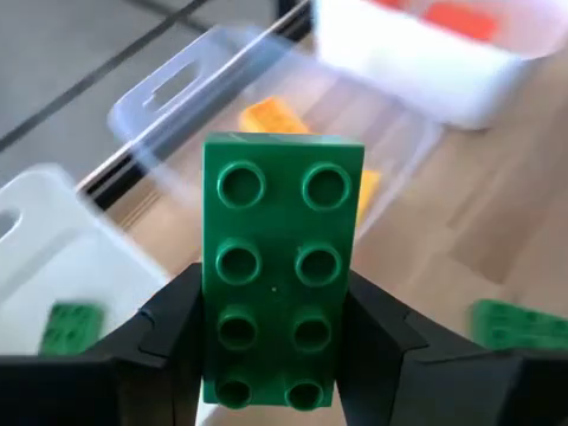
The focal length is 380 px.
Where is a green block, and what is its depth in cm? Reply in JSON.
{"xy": [281, 178], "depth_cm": 7.5}
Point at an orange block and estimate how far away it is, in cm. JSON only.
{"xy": [457, 17], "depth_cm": 37.5}
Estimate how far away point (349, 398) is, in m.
0.080
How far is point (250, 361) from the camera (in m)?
0.087
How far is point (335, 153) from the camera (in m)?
0.073
